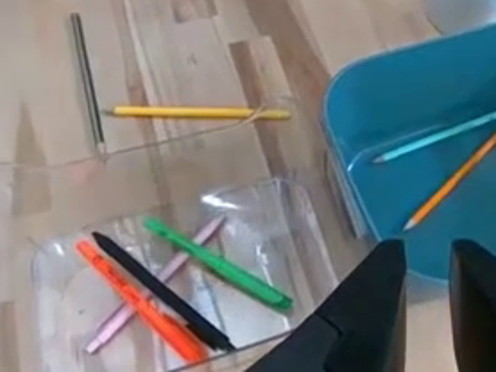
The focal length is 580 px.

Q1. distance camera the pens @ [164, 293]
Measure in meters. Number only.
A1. 0.488

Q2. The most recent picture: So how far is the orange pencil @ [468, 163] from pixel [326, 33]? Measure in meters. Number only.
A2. 0.205

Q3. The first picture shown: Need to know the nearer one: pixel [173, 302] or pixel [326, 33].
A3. pixel [173, 302]

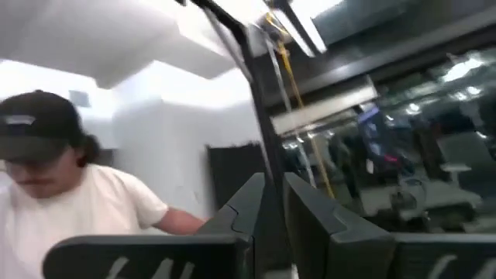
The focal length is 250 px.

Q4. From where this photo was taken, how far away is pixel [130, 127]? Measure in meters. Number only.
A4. 3.030

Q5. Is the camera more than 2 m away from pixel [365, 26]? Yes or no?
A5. yes

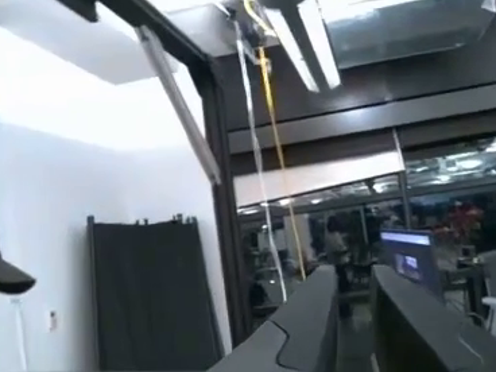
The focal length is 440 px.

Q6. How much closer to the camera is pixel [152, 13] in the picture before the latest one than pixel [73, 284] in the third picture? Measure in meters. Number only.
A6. 1.015

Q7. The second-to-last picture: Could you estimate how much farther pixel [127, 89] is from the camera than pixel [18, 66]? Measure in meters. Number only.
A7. 0.821

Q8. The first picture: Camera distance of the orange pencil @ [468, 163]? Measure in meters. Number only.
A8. 0.521

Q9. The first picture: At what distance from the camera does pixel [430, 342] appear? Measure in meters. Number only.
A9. 0.460

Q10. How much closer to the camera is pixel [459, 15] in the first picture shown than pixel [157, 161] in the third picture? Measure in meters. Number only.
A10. 3.440

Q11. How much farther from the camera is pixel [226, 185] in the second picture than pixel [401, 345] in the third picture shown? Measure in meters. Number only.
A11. 3.452

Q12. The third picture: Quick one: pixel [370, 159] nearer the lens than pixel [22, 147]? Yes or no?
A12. no

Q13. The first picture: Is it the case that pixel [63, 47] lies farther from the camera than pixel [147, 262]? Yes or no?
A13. yes

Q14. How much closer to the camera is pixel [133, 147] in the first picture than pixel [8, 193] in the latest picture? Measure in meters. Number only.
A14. 2.475

